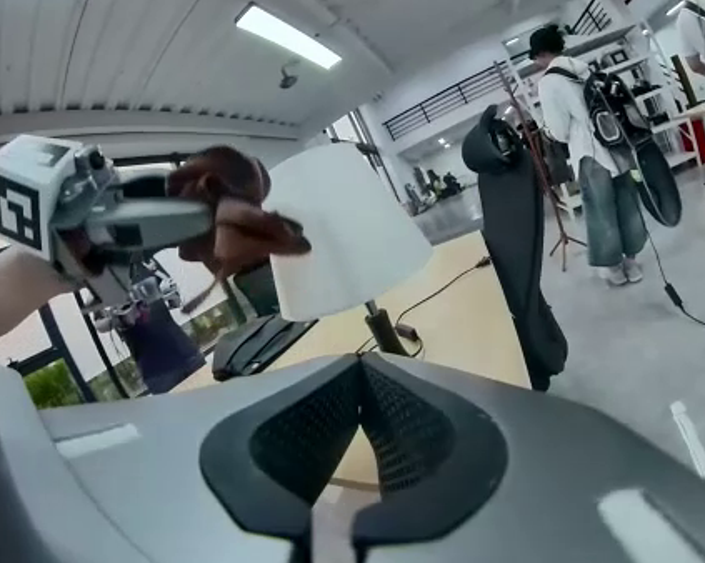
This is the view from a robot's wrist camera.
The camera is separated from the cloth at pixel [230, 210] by 16.8 centimeters.
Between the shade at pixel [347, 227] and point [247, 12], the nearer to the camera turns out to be the shade at pixel [347, 227].
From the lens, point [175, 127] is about 203.2 centimeters away.
